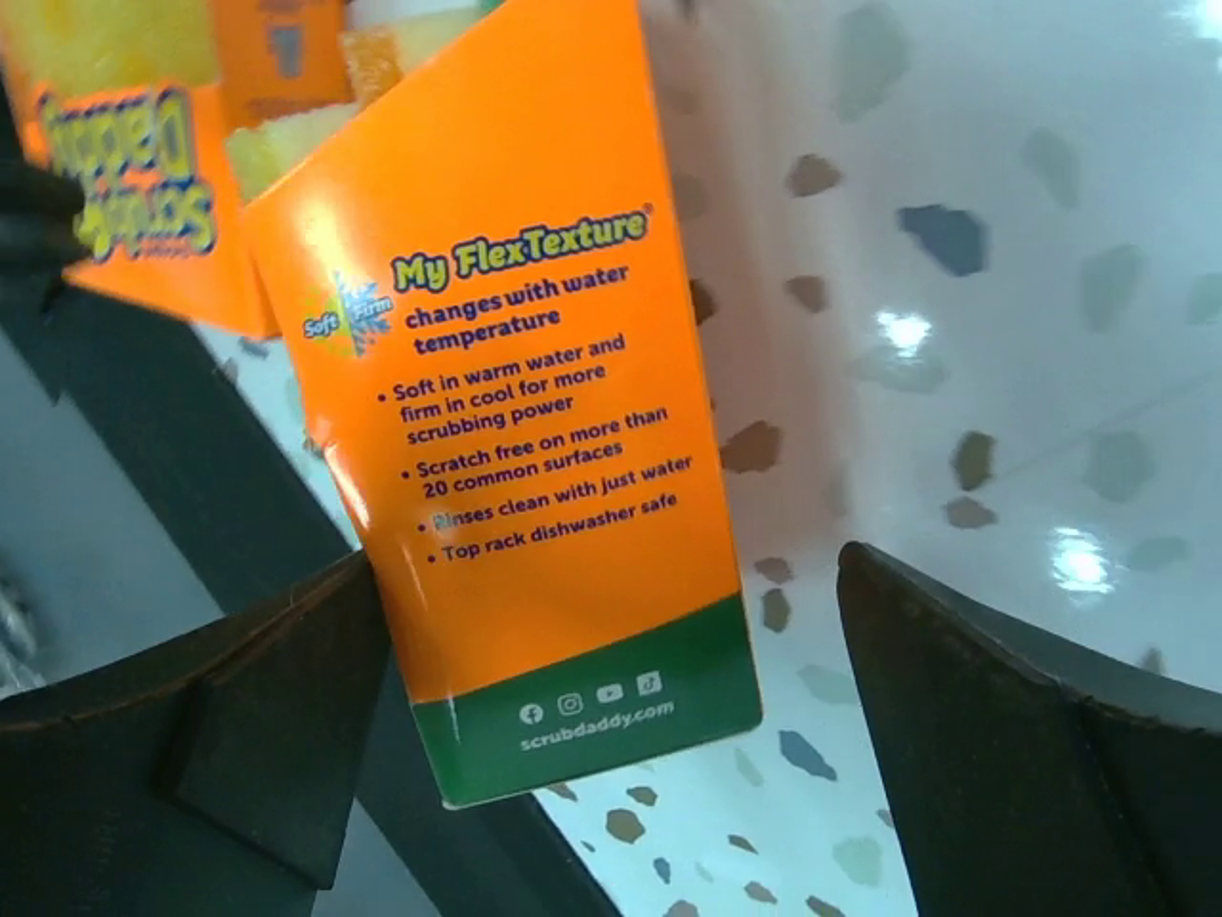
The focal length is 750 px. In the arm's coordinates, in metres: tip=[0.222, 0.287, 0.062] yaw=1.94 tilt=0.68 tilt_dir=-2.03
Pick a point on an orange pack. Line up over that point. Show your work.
Orange pack: pixel (472, 272)
Where the gripper would land: (619, 560)
Gap right in the image ≈ -0.013 m
Gap up in the image ≈ 0.058 m
Image right, in the arm's axes = (cos(yaw), sin(yaw)) = (cos(1.94), sin(1.94)) = (-0.361, 0.933)
Image up, in the arm's axes = (-sin(yaw), cos(yaw)) = (-0.933, -0.361)
Move = gap right × image right + gap up × image up = -0.013 × (-0.361, 0.933) + 0.058 × (-0.933, -0.361) = (-0.049, -0.033) m
New position = tip + move = (0.222, 0.287) + (-0.049, -0.033) = (0.173, 0.254) m
Length of the move = √((-0.049)² + (-0.033)²) = 0.059 m
Already lined up (within 0.02 m)? 0.059 ≥ 0.02, so no
